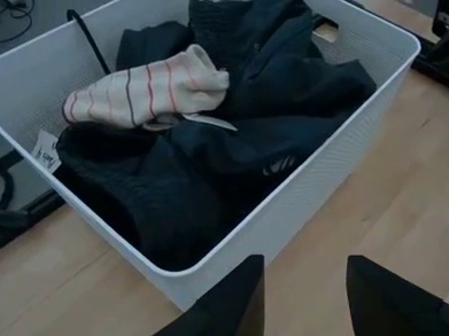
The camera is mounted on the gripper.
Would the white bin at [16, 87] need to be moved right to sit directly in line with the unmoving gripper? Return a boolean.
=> True
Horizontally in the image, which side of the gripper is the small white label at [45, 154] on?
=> Left.
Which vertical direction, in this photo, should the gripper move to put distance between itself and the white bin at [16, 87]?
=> Down.
